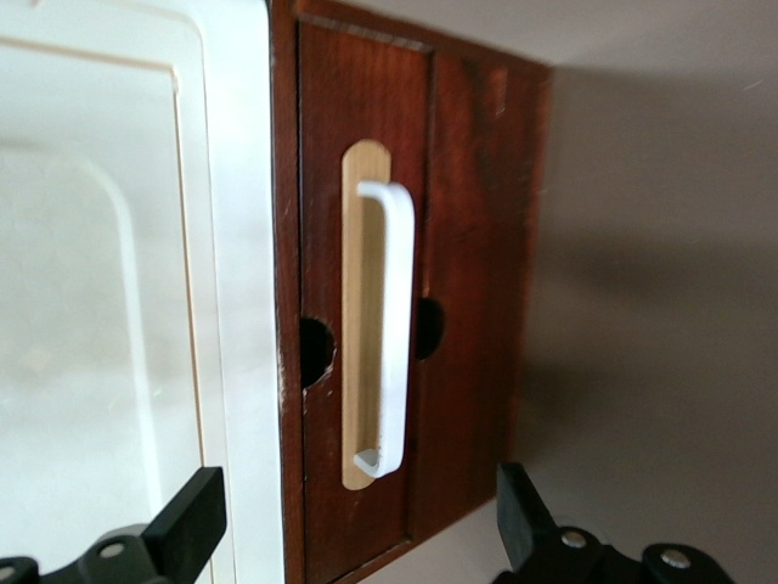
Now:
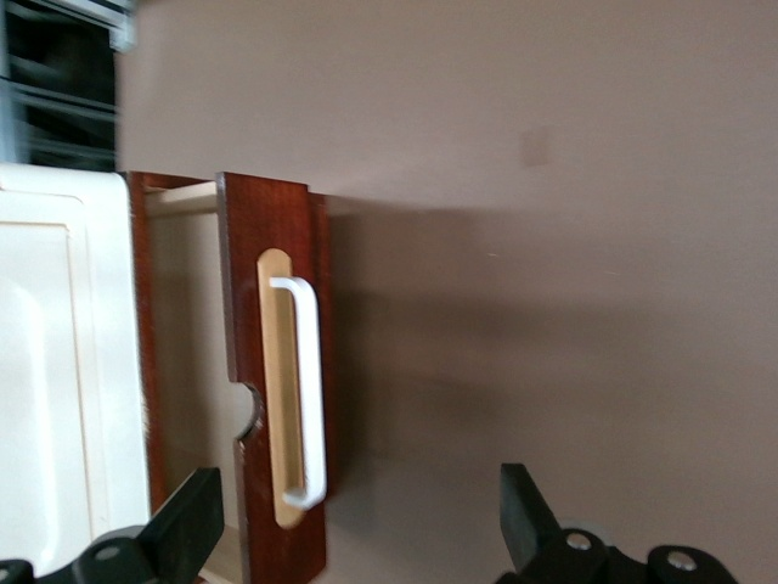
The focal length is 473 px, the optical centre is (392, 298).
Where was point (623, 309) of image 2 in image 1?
out of view
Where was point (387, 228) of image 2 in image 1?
[665, 117]
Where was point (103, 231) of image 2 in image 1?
[231, 86]
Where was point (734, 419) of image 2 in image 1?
out of view
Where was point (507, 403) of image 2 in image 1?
out of view
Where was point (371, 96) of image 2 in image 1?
out of view
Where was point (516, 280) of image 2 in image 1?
out of view
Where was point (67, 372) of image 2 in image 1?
[174, 308]
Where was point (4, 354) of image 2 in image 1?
[83, 273]
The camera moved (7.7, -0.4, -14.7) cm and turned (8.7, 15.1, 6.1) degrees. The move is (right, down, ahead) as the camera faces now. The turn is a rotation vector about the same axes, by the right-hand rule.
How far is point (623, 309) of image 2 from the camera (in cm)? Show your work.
Same point in image 1: out of view, so can't triangulate
Depth ≈ 34.9 cm
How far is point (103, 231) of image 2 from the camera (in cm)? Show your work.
Same point in image 1: (231, 86)
Lens distortion: small
Without the rotation = (231, 86) rotated by (-8.7, -15.1, -6.1) degrees = (68, 171)
Disparity in y = 171 - 231 = -60 px
Pixels from centre = 171 - 298 = -127 px
Depth = (focal length * move down - pixels from centre * move ahead) / disparity = (473 * (-0.4) - (-127) * (-14.7)) / (-60) = (-189.2 - 1866.9) / (-60) = -2056.1 / (-60) = 34.3 cm
